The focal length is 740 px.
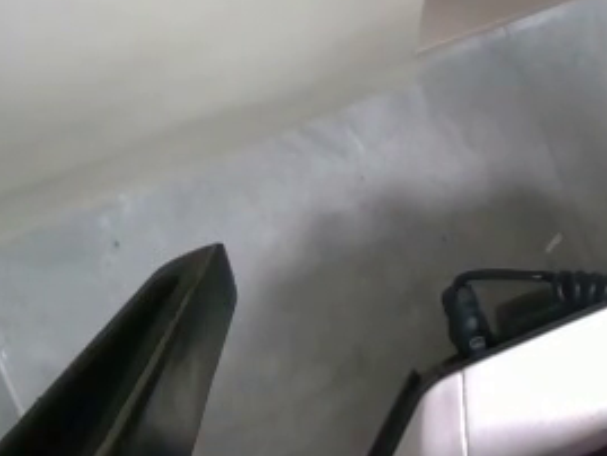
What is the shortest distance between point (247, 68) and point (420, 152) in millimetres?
341

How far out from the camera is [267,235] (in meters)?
0.725

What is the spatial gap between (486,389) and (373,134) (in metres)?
0.320

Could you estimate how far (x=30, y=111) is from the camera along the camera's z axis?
355 mm

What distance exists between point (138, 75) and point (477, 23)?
339 millimetres

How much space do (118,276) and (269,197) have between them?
157mm

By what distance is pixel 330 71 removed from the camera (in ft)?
1.529

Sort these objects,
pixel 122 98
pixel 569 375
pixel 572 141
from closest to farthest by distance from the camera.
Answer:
pixel 122 98 < pixel 569 375 < pixel 572 141

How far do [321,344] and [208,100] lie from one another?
1.153 ft

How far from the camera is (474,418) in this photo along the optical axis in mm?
472

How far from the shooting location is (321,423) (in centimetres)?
72.5

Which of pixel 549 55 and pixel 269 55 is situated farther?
pixel 549 55

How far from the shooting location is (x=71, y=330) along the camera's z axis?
73.3 centimetres

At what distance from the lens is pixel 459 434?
470 millimetres

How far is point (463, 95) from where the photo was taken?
713 mm

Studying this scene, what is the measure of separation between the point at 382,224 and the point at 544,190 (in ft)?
0.540

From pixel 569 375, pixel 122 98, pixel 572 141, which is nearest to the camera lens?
pixel 122 98

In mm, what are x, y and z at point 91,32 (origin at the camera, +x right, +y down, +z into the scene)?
(-76, -71, 303)

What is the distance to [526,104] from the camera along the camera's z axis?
710 millimetres

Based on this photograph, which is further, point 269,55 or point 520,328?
point 520,328

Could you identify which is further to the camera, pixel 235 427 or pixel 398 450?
pixel 235 427

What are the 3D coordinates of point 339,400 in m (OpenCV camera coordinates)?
(0.035, 0.170, 0.724)

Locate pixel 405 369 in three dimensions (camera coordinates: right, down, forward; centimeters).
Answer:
(10.0, 13.9, 71.9)
